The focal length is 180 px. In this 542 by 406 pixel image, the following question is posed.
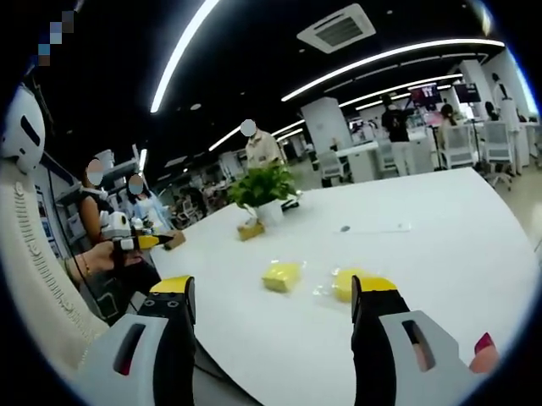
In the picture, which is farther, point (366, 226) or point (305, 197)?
point (305, 197)

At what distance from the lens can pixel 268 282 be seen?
0.474 metres

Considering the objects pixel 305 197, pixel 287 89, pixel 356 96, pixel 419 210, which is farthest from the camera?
pixel 356 96

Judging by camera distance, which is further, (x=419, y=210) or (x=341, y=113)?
(x=341, y=113)

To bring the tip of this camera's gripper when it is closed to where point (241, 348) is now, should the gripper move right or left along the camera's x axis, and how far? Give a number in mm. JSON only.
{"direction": "left", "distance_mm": 79}

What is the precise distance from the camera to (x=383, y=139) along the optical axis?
2544 mm

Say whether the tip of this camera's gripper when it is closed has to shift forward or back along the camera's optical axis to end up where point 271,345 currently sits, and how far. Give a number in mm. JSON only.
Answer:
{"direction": "forward", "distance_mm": 151}

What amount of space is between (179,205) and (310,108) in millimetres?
5449

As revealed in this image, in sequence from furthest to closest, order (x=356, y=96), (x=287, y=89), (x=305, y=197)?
1. (x=356, y=96)
2. (x=287, y=89)
3. (x=305, y=197)

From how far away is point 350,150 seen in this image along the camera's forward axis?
10.527 ft

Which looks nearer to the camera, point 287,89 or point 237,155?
point 287,89

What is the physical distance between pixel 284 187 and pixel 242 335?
751mm

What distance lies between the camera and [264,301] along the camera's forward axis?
426mm

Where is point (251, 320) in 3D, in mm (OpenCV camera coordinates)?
(-51, 298, 369)

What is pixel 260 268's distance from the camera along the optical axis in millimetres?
599

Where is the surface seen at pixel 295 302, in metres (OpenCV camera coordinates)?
(0.058, 0.254, 0.388)

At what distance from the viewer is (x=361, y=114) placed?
17.012 ft

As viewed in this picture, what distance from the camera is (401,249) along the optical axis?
39.1 cm

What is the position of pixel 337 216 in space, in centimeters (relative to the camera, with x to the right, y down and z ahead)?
(29.3, 7.7, 77.1)

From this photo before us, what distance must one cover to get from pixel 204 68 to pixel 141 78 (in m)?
1.041

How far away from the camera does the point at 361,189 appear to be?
989mm

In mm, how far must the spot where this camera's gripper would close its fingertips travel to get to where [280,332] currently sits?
293

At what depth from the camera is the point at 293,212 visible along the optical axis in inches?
41.89

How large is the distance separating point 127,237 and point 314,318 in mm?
471

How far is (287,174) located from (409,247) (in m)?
0.700

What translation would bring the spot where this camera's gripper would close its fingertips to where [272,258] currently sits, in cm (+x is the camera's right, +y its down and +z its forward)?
(-1.3, 16.3, 51.6)

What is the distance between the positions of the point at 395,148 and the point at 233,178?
4.826 meters
